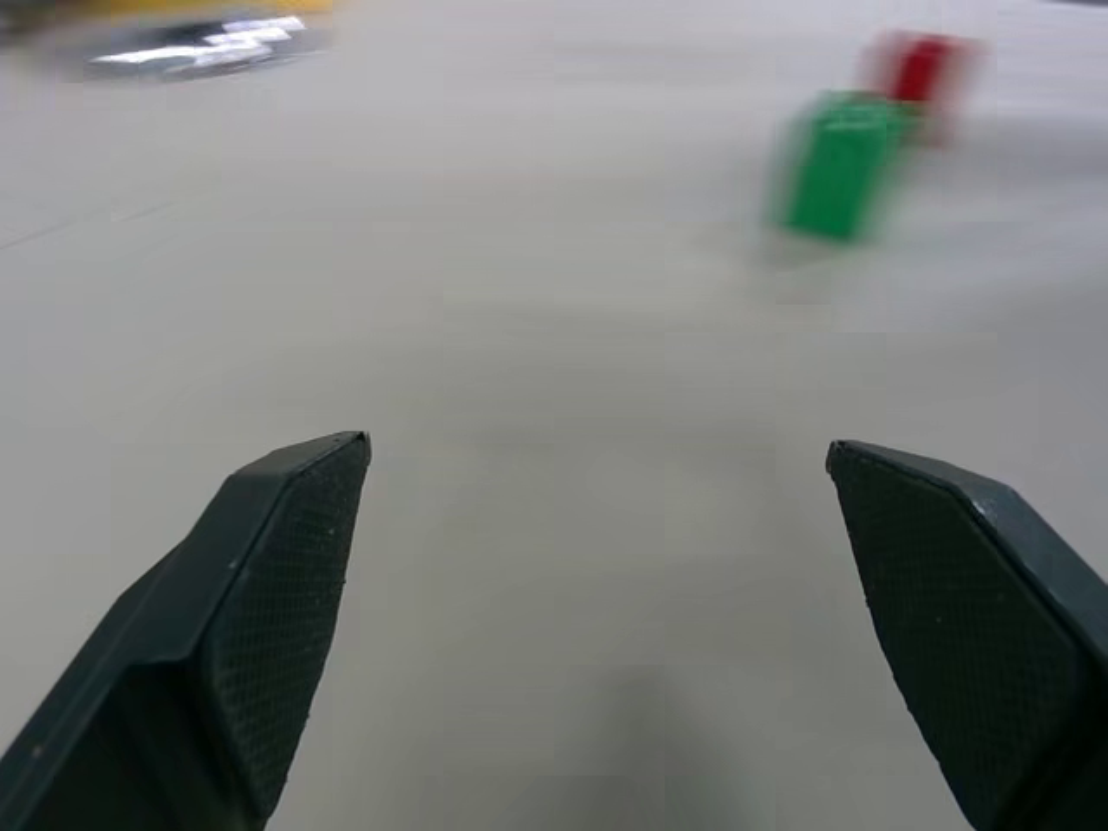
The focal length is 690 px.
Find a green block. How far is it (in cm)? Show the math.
Pixel: (856, 134)
Edge pixels: (799, 144), (882, 183)
Span in the image = sqrt((882 - 799)^2 + (183 - 144)^2) = 92 px
Real span ≈ 3.2 cm
Depth = focal length * real span / span in the image = 690 * 3.2 / 92 = 24.0 cm
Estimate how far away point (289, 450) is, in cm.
8.8
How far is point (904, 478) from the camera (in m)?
0.083
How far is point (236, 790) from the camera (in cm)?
6.4
